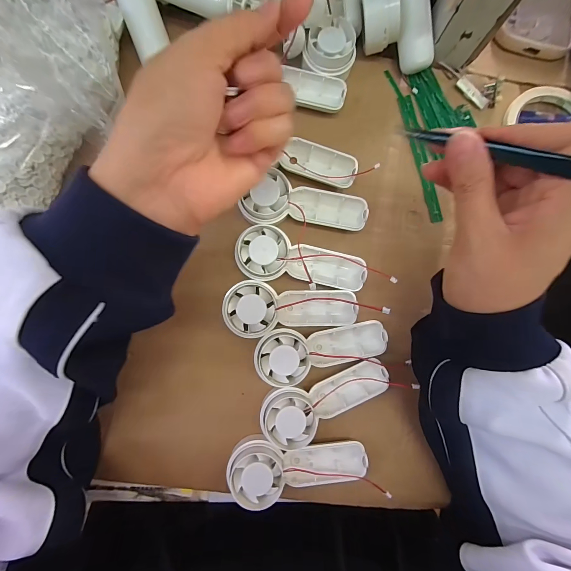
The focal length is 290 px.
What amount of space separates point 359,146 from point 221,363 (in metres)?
0.24

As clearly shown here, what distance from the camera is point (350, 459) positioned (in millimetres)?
254

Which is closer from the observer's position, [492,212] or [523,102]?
[492,212]

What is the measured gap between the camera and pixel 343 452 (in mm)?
258

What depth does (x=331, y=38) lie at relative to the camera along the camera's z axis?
25.0 centimetres

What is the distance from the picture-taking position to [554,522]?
19.1 centimetres

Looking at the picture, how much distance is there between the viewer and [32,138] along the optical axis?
21.2cm

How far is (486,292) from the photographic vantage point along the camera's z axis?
16.8 cm

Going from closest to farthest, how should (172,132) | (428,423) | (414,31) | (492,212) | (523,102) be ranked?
(172,132)
(492,212)
(428,423)
(414,31)
(523,102)

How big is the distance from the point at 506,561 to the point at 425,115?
35.5 cm

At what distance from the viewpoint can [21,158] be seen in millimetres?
209

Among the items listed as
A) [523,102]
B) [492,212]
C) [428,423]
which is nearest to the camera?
[492,212]

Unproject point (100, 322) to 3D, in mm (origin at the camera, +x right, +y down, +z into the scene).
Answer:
(-88, 17, 140)

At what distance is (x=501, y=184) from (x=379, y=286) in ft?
0.39

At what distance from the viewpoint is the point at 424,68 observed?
27.4cm

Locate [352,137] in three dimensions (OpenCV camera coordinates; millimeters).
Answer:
(63, -139, 276)

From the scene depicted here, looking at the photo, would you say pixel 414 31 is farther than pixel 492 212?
Yes

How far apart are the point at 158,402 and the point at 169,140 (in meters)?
0.21

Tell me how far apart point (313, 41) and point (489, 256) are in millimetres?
231

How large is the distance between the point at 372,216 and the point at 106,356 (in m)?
0.23

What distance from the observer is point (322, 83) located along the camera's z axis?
0.858ft

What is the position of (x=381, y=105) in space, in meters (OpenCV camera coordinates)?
(0.092, -0.171, 0.278)

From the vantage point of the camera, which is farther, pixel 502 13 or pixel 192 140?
pixel 502 13
